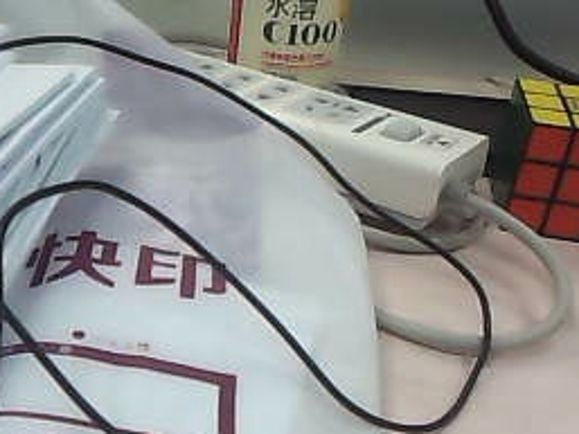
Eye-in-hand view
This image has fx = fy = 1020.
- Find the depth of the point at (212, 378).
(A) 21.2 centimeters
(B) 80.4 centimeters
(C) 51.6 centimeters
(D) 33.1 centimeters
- D
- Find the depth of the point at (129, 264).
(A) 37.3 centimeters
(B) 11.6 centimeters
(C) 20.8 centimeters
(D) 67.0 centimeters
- A
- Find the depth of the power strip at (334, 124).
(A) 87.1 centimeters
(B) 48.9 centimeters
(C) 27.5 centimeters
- B
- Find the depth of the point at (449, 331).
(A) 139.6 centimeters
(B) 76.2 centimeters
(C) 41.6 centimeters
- C
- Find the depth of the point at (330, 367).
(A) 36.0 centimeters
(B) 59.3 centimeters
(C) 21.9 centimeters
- A
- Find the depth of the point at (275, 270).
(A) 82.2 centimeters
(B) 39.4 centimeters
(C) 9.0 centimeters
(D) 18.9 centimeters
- B
